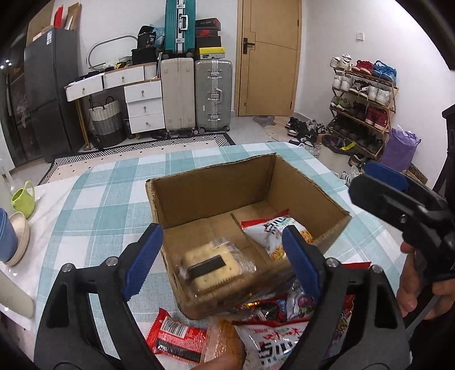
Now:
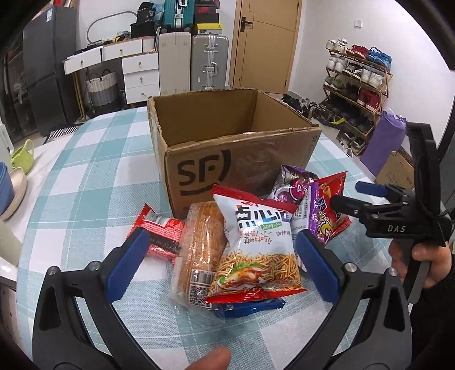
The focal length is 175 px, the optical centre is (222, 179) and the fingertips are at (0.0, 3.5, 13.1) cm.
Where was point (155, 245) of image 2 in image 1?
[177, 356]
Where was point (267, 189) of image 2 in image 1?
[285, 285]
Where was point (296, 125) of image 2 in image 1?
[325, 213]
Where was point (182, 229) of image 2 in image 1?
[202, 340]
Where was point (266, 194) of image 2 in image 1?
[284, 291]
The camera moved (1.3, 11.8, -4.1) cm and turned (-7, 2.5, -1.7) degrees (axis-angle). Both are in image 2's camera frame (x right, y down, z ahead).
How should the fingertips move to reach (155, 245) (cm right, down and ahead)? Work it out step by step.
In image 1: (177, 356)
Lens distortion: too large to triangulate
Depth by eye ≈ 18.7 cm
Right of the camera ≈ -7.9 cm
Down from the camera ≈ 7.8 cm
From the fingertips = (right, down, depth) − fingertips = (-7.9, 7.8, 18.7) − (0.0, 3.5, 13.1) = (-7.9, 4.3, 5.6) cm
Between the fingers? no
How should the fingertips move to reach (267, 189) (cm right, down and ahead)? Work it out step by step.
In image 1: (285, 285)
Lens distortion: too large to triangulate
Depth by eye ≈ 27.5 cm
Right of the camera = (x − centre x) × depth / focal length = (267 − 222) × 27.5 / 175 = 7.1 cm
Down from the camera = (y − centre y) × depth / focal length = (189 − 179) × 27.5 / 175 = 1.6 cm
From the fingertips = (right, down, depth) − fingertips = (7.1, 1.6, 27.5) − (0.0, 3.5, 13.1) = (7.1, -1.9, 14.4) cm
Between the fingers? no
